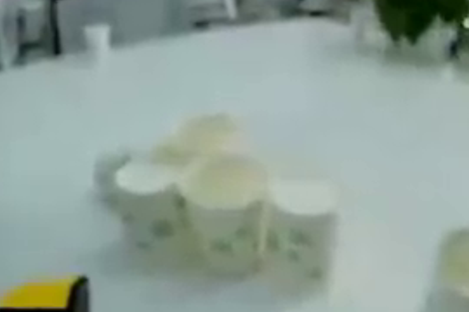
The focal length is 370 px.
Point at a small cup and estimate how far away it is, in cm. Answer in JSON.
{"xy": [148, 198], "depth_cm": 26.1}
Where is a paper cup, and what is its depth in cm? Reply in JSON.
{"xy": [224, 186], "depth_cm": 27.8}
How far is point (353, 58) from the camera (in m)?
0.946
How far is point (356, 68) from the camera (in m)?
0.857
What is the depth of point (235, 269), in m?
0.293
